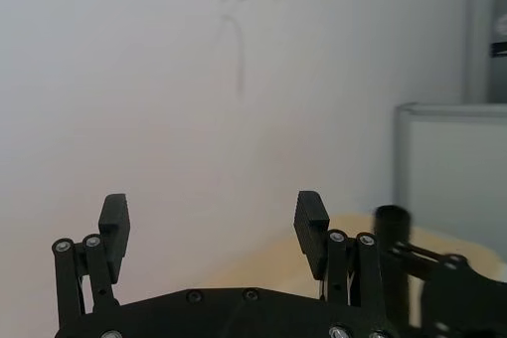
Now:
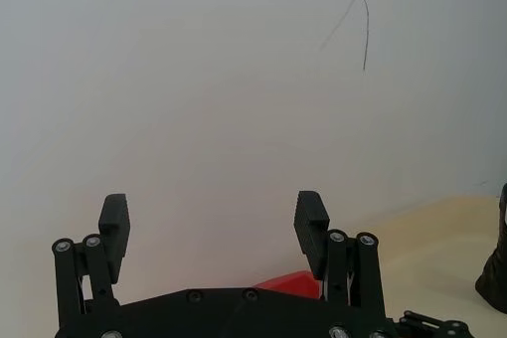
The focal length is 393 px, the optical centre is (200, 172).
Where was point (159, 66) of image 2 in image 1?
[8, 87]
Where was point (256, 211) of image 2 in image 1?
[140, 249]
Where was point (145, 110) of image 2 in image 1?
out of view
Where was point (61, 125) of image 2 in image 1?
out of view
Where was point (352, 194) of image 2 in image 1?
[243, 222]
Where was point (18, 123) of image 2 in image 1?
out of view
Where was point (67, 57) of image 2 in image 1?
out of view
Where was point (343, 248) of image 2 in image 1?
on the gripper
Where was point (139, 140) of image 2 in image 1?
out of view
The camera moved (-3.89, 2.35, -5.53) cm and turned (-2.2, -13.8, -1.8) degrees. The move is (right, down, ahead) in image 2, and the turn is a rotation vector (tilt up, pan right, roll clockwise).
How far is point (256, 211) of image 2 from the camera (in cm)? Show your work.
In image 1: (140, 249)
Lens distortion: small
Corrected for the turn = (140, 249) rotated by (2.2, 13.8, 1.8) degrees = (233, 232)
Disparity in x = 233 − 256 = -23 px
Pixels from centre = 233 − 200 = 33 px
Depth = (focal length × move right − pixels from centre × move ahead) / disparity = (393 × (-3.89) − 33 × (-5.53)) / (-23) = (-1528.77 − (-182.49)) / (-23) = -1346.28 / (-23) = 58.5 cm
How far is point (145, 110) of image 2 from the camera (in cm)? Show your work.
In image 1: out of view, so can't triangulate
Estimated depth ≈ 46.5 cm
